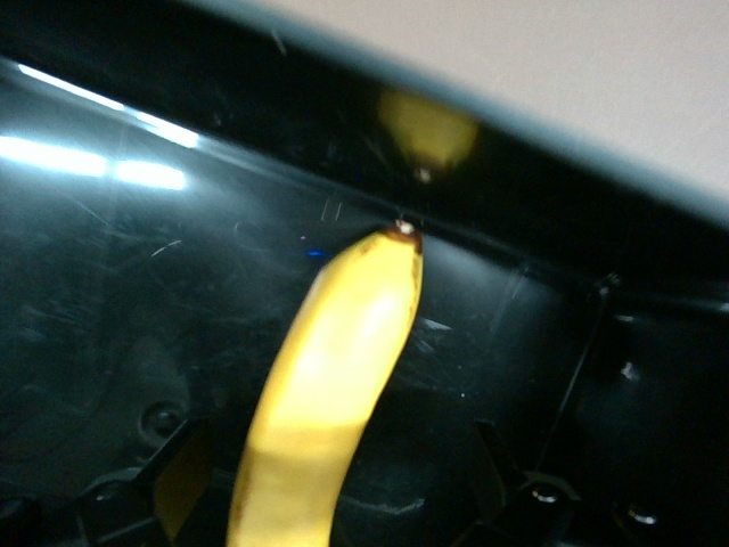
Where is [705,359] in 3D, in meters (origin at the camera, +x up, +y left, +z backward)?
(-0.026, -0.106, -0.138)

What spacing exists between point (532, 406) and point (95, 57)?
0.188 metres

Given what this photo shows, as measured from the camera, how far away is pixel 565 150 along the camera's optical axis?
0.077m

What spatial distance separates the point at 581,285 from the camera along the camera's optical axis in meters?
0.176

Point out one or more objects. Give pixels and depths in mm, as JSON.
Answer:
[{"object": "tray wall", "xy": [228, 108], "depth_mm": 117}, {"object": "banana", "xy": [343, 365], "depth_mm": 131}]

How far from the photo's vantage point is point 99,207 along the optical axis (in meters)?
0.160

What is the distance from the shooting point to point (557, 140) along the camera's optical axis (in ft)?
0.245

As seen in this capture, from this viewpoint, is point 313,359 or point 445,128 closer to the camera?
point 445,128

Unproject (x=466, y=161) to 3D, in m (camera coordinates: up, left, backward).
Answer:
(0.026, -0.022, -0.098)

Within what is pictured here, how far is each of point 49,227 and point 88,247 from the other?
15 millimetres

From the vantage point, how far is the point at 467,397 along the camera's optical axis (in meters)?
0.177

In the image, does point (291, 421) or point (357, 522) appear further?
point (357, 522)

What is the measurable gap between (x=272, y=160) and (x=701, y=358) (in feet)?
0.519

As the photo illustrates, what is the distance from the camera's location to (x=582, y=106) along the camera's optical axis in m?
0.073

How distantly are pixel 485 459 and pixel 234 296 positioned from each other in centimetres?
10.4

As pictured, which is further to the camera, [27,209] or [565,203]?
[27,209]

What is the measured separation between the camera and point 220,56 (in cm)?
8.4

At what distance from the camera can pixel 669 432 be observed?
0.142 m
